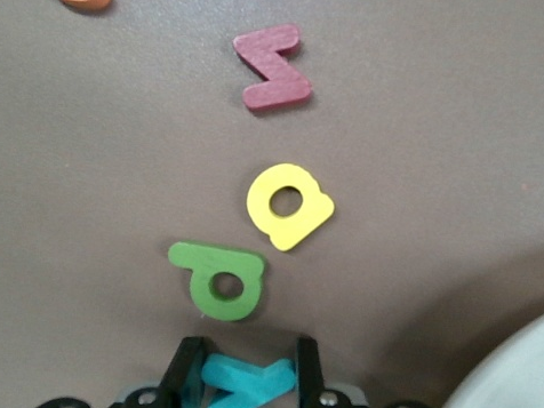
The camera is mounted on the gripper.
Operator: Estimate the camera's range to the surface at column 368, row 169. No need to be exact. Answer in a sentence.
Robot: Relative to the camera, the surface at column 368, row 169 sits at a depth of 15 cm.
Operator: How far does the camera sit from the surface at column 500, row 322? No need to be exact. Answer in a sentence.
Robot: Along the camera's viewing axis, the surface at column 500, row 322 is 15 cm out.
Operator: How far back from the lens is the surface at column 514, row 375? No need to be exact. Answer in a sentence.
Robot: The estimated depth of the surface at column 514, row 375 from the camera is 15 cm.
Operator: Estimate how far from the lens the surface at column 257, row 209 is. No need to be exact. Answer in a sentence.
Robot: The surface at column 257, row 209 sits 15 cm from the camera.
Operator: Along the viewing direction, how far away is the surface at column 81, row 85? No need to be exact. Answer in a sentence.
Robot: The surface at column 81, row 85 has a depth from the camera of 15 cm.
